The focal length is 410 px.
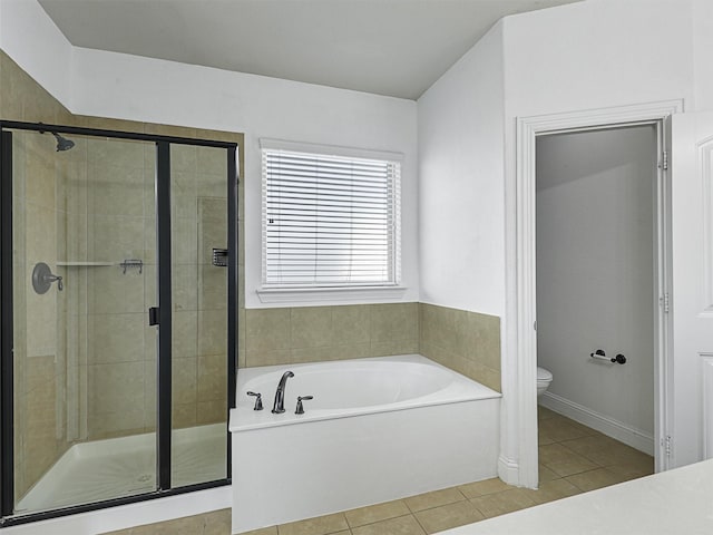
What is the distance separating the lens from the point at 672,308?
6.40 ft

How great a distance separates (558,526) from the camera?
0.54 metres

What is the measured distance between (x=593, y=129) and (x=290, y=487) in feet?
7.82

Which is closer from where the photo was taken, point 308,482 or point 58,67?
point 308,482

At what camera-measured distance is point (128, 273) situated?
200 cm

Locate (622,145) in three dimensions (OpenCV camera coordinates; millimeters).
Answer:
(1802, -827, 2758)

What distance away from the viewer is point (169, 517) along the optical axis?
6.44 feet

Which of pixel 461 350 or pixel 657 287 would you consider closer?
pixel 657 287

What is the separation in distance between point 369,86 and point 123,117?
1718mm

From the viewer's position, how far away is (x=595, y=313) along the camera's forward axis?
2984mm

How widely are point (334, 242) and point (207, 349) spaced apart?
52.5 inches

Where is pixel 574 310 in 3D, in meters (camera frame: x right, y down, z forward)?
(1.70, 0.34, 3.18)

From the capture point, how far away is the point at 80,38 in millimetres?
2445

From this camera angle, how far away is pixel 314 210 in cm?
308

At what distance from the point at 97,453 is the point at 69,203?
4.05 ft

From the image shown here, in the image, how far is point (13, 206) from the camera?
1830 mm

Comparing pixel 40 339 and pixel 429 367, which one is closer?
pixel 40 339

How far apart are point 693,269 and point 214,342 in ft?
7.76

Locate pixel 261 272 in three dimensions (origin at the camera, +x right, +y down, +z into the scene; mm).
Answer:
(-684, 36, 2920)

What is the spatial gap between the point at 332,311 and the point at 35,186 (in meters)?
1.91

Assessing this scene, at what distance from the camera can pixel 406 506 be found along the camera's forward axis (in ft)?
6.77
